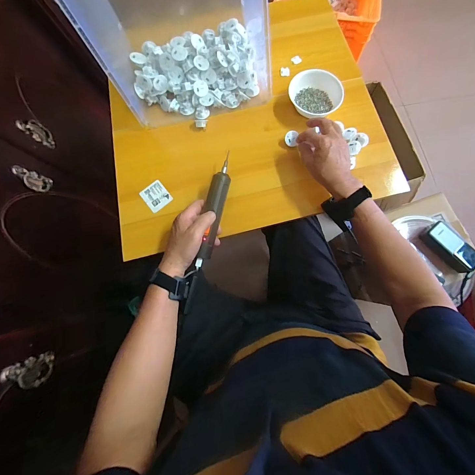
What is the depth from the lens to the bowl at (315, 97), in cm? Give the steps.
Opposite edges: (288, 92), (344, 92)
Physical span across the view ≈ 12.8 cm
Apparent span = 344 - 288 = 56 px
Focal length ≈ 260 px
Distance from the camera = focal length * physical span / apparent span = 260 * 12.8 / 56 = 59.4 cm
